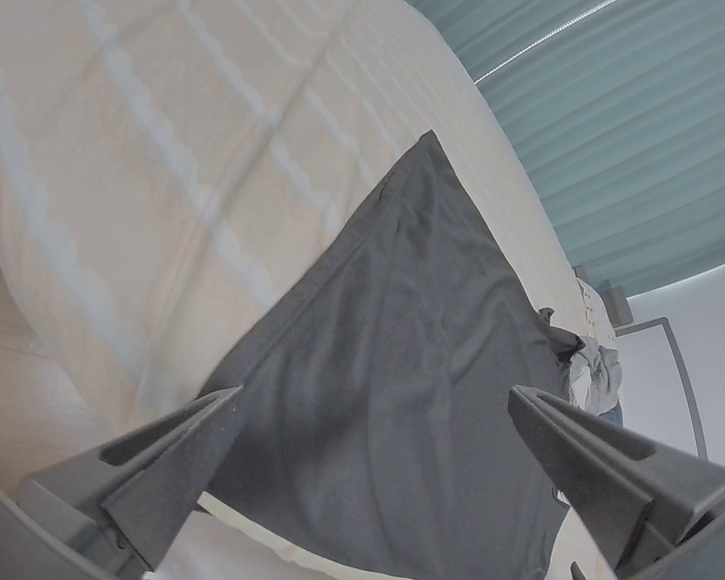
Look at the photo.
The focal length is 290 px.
Question: Which is further into the scene, the spot at pixel (500, 148) or the spot at pixel (549, 462)?
Answer: spot at pixel (500, 148)

Question: Check: the spot at pixel (341, 155) nearer than 0.6 metres to camera? (yes/no)
Answer: Yes

Question: What's the distance from my viewpoint to the spot at pixel (253, 71) in m?
Answer: 0.176

Question: How far does the camera sit from the spot at pixel (259, 75) in m?
Answer: 0.179

Question: Let me know the depth of the spot at pixel (288, 323). Give it in m.
Answer: 0.157

Question: Please verify whether the lens is less than 0.31 metres from the spot at pixel (205, 319). (yes/no)
Answer: Yes

